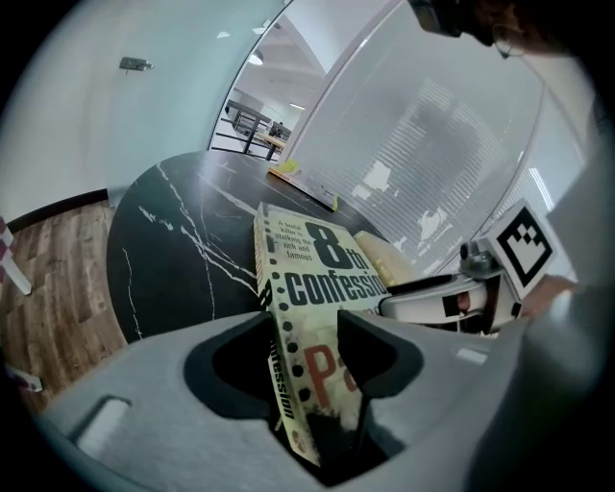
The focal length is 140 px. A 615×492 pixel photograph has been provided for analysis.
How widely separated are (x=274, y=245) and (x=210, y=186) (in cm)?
19.2

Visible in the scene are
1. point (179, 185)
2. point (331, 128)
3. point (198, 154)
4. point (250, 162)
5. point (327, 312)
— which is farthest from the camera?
point (331, 128)

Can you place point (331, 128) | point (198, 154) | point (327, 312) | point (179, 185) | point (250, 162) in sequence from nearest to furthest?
1. point (327, 312)
2. point (179, 185)
3. point (198, 154)
4. point (250, 162)
5. point (331, 128)

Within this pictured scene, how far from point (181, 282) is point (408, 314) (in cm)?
21.1

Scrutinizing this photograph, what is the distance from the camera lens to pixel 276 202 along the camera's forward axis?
299mm

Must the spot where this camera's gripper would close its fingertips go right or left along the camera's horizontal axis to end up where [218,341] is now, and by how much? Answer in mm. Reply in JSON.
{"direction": "left", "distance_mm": 45}

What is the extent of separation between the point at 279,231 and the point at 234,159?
381mm

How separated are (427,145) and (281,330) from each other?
86.4 cm

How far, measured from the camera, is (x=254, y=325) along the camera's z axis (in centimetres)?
7.1

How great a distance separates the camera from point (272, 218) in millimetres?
150

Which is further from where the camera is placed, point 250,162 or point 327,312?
point 250,162

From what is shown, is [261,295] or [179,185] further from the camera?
[179,185]

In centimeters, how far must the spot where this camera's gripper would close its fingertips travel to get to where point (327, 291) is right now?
1.9

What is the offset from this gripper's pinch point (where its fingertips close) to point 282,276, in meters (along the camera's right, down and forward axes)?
(-0.028, -0.027, 0.004)

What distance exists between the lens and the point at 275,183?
15.27 inches

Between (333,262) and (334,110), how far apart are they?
85.3 centimetres

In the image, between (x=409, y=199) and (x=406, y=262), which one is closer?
(x=406, y=262)

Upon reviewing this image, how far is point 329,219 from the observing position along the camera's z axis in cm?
38.6

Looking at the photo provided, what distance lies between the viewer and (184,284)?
0.098 m

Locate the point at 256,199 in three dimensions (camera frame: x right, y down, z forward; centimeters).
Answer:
(-9.8, -8.5, 26.2)

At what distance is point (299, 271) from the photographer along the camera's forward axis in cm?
12.3

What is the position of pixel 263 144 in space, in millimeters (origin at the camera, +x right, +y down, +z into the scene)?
(-641, -1454, 1835)

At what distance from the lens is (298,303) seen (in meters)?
0.105

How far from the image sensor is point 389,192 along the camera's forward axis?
629 mm

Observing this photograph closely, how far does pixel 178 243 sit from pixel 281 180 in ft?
1.240

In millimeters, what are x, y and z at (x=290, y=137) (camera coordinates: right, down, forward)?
(-96, -604, 716)

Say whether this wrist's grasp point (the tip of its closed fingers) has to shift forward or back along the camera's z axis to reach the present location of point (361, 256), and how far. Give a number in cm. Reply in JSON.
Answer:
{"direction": "forward", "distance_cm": 7.4}
